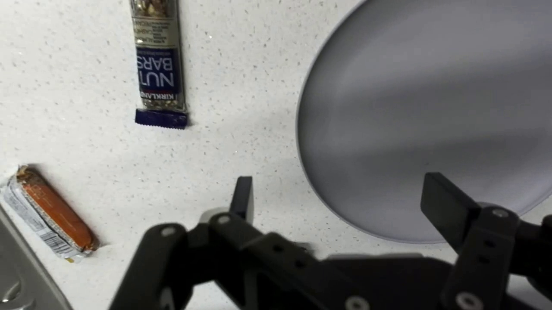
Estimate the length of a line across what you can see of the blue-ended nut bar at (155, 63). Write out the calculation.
Physical size ≈ 3.7 cm
Opposite edges: (137, 65), (181, 62)
Size in pixels = √((181 − 137)² + (65 − 62)²) = 44 px
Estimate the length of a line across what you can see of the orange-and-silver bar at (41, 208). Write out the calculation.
Physical size ≈ 11.8 cm
Opposite edges: (11, 175), (85, 256)
Size in pixels = √((85 − 11)² + (256 − 175)²) = 110 px
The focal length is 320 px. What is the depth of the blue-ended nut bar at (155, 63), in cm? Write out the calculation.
Depth = focal length × physical size / size in pixels = 320 × 3.7 / 44 = 26.9 cm
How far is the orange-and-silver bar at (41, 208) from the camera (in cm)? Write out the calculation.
Depth = focal length × physical size / size in pixels = 320 × 11.8 / 110 = 34.3 cm
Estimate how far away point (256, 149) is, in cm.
31.4
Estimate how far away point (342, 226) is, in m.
0.35
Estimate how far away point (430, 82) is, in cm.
27.8
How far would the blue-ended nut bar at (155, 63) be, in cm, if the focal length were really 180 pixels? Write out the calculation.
Depth = focal length × physical size / size in pixels = 180 × 3.7 / 44 = 15.1 cm
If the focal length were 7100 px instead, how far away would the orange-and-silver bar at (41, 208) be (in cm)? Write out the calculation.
Depth = focal length × physical size / size in pixels = 7100 × 11.8 / 110 = 761.6 cm
